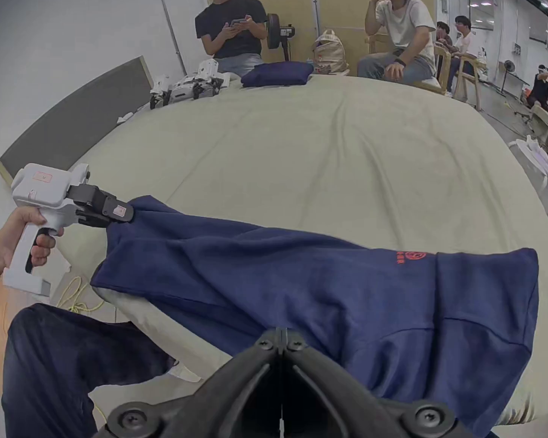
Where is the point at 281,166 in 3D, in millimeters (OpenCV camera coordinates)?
(14, -99, 396)

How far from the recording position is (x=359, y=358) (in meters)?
0.153

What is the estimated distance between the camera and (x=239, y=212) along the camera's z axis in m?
0.335

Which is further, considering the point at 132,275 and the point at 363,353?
the point at 132,275

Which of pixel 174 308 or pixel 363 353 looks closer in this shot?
pixel 363 353

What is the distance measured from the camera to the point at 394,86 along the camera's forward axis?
731 millimetres

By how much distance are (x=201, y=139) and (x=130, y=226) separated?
0.338 m

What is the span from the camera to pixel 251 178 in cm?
38.9

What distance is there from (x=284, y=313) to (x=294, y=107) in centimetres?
60.0

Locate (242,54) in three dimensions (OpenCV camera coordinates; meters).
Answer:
(-0.211, -1.085, 1.144)

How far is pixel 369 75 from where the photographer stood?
1053 millimetres

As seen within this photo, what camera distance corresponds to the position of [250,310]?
0.195m

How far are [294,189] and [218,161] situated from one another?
20.3 cm

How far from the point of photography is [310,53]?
1.547 metres

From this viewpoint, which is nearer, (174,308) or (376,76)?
(174,308)

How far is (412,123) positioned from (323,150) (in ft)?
1.009

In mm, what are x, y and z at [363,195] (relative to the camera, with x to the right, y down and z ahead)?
(139, -38, 316)

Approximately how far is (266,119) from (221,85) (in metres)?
0.666

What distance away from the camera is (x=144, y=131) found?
0.791 m

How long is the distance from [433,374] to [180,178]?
525mm

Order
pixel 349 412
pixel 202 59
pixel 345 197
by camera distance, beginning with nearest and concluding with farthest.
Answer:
pixel 349 412 → pixel 345 197 → pixel 202 59

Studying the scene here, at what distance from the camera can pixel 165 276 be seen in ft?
0.771

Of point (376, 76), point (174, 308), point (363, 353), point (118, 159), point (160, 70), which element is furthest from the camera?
point (160, 70)
